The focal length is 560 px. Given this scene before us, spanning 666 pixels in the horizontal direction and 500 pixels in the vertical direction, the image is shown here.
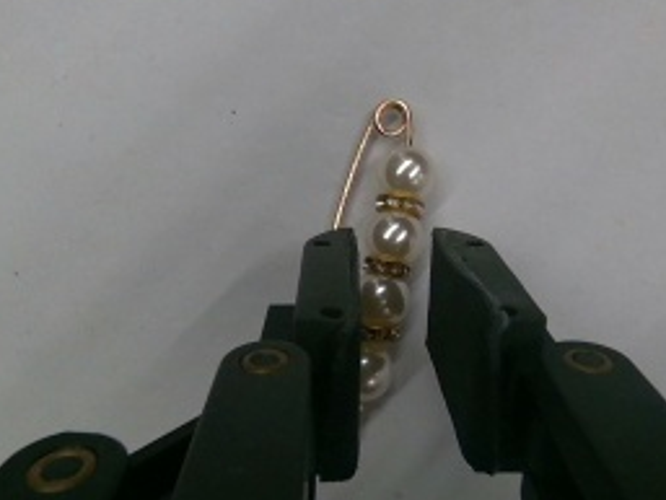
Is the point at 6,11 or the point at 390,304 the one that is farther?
the point at 6,11

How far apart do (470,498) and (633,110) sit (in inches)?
3.50

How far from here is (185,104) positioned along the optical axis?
0.127m

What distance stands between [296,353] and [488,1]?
9.3cm

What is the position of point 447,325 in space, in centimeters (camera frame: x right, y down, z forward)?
(1.9, 1.2, 9.2)

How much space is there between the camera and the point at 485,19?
0.405 feet

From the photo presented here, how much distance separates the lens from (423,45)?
124 millimetres

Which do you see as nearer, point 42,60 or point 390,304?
point 390,304

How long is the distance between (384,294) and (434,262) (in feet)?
0.035

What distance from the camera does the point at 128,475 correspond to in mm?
60

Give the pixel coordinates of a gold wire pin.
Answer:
(384, 239)

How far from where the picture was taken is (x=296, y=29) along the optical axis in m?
0.127

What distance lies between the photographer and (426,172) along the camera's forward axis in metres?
0.119

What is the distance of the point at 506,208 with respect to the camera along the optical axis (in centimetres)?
11.8

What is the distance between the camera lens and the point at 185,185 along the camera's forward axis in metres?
0.125

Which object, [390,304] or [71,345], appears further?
[71,345]

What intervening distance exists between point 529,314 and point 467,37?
73mm

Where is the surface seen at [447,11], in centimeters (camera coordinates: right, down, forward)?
(2.5, -5.2, 12.4)
